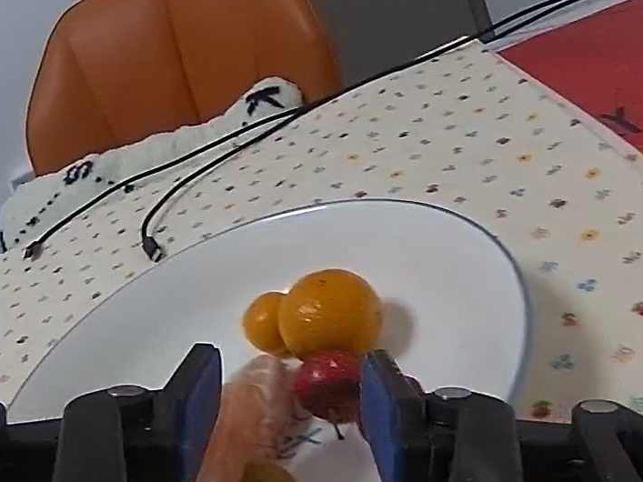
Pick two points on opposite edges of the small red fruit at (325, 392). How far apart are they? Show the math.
True size ≈ 2.3 cm
Opposite edges: (323, 419), (330, 353)
Size in pixels = √((330 − 323)² + (419 − 353)²) = 66 px
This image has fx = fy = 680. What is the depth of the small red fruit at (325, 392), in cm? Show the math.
Depth = focal length × true size / size in pixels = 680 × 2.3 / 66 = 23.7 cm
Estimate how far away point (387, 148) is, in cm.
43.1
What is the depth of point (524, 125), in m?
0.380
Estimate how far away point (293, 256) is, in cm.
30.3
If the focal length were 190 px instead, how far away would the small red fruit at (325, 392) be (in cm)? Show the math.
Depth = focal length × true size / size in pixels = 190 × 2.3 / 66 = 6.6 cm
